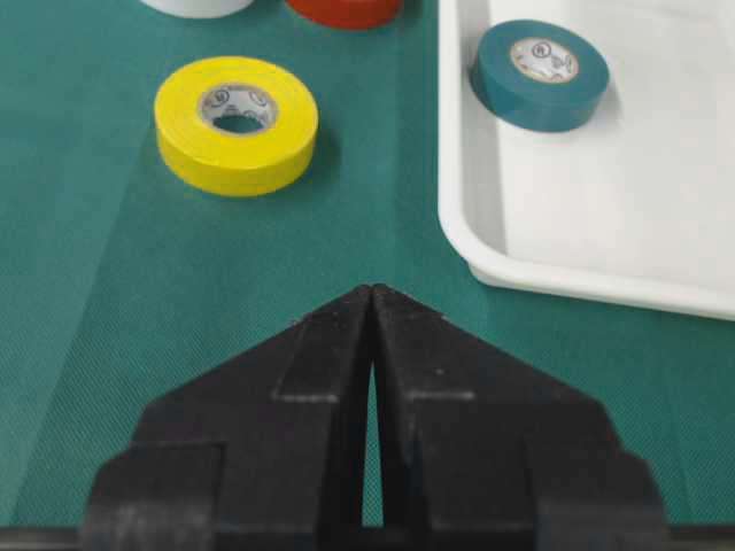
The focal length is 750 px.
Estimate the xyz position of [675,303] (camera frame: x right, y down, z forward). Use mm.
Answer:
(127, 7, 303)

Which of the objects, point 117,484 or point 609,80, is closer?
point 117,484

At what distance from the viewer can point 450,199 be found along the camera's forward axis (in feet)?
0.985

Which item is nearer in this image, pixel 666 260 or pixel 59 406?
pixel 59 406

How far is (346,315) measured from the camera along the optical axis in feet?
0.417

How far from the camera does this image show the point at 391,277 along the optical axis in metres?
0.318

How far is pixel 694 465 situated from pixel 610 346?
0.185ft

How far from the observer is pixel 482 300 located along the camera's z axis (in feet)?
1.044

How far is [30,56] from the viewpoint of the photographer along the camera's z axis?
14.26 inches

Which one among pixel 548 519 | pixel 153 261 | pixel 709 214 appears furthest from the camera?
pixel 709 214

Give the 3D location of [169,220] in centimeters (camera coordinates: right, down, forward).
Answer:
(-8.2, -2.8, 31.8)

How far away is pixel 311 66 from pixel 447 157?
0.376 ft

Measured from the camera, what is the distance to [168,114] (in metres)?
0.327

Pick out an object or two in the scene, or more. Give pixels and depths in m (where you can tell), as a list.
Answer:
- teal tape roll [539, 71]: 0.385 m
- white case [471, 230]
- yellow roll [236, 125]: 0.349 m

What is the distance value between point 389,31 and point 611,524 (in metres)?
0.383

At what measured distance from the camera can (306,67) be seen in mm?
387

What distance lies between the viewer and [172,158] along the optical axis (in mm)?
325

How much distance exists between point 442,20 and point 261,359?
30.7 cm
